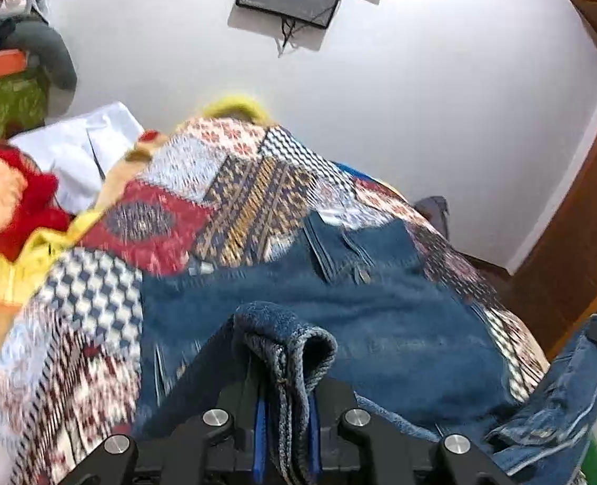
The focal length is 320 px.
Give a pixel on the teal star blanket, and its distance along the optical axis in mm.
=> I can't tell, because I don't see any teal star blanket.
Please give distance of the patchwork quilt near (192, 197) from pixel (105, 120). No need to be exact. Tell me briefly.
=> Roughly 488 mm in a straight line.
